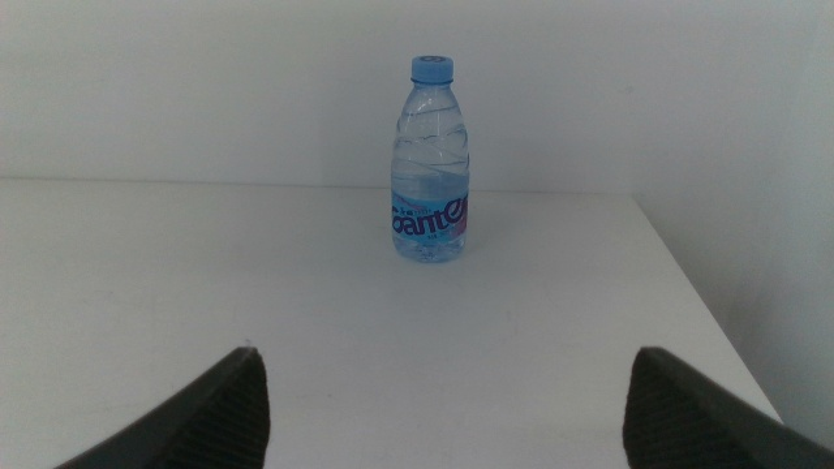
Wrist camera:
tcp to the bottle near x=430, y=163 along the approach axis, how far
36.6 cm
